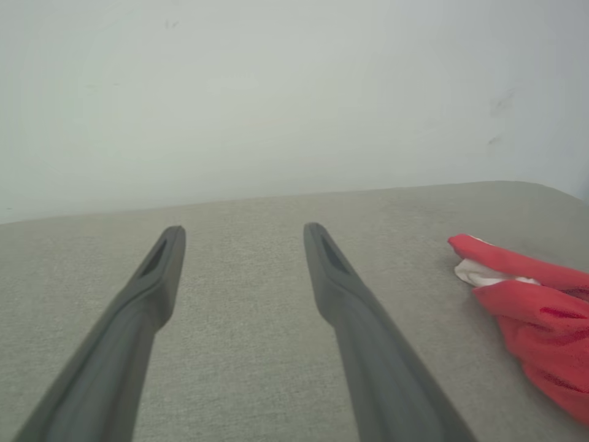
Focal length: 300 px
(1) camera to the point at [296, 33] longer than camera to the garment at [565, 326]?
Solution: Yes.
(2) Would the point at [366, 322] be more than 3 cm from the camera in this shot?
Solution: Yes.
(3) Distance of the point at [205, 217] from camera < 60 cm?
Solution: Yes.
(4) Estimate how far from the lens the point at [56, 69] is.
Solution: 44.0 cm.
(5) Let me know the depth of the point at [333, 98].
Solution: 61.0 cm.
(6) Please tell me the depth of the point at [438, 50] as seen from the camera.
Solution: 62.1 cm.
